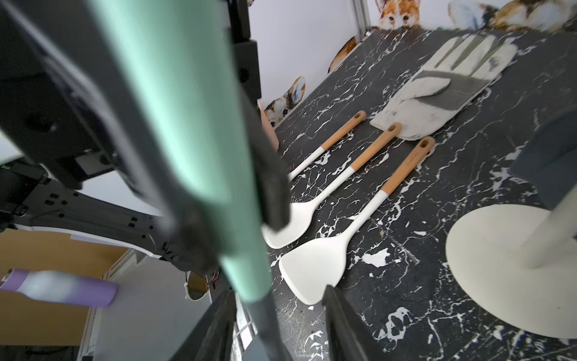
(1) If I'm looking through this camera, how far away is the spot at pixel (141, 330)? Answer in a sentence.
Solution: The camera's distance to the spot at pixel (141, 330) comes out to 510mm.
(2) Can you tell how far the spot at pixel (425, 236) is from the camera? Answer in a sentence.
Solution: In camera coordinates, the spot at pixel (425, 236) has a depth of 301mm.
(3) Which is the more distant of the spot at pixel (498, 287) and the spot at pixel (286, 13)? Answer in a sentence.
Solution: Of the spot at pixel (498, 287) and the spot at pixel (286, 13), the one farther from the camera is the spot at pixel (286, 13).
(4) How far does the spot at pixel (310, 240) lie from the point of view of this shot? Answer in a sentence.
Solution: From the viewpoint of this photo, the spot at pixel (310, 240) is 398mm away.
(5) What's the distance to the spot at pixel (495, 227) from the camera position? Answer in a sentence.
Solution: In camera coordinates, the spot at pixel (495, 227) has a depth of 261mm.
